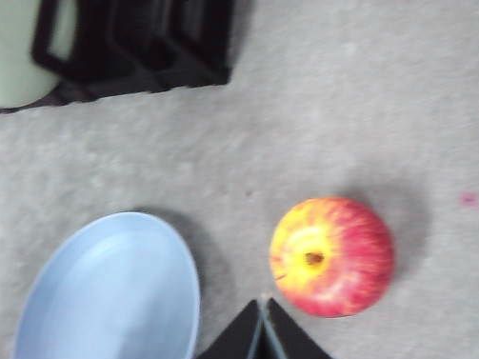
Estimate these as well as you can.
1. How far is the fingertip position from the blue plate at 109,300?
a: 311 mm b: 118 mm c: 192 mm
a: 311 mm
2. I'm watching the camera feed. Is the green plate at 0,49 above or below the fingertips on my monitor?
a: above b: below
a: above
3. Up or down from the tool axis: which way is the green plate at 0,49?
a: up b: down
a: up
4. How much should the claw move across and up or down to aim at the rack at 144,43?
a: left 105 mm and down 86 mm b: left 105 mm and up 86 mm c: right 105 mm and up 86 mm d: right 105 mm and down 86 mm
b: left 105 mm and up 86 mm
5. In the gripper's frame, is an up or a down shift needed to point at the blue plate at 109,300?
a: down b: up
a: down
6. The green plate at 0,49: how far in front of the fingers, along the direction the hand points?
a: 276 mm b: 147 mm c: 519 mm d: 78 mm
a: 276 mm
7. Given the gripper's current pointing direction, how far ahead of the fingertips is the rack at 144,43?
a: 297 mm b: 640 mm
a: 297 mm
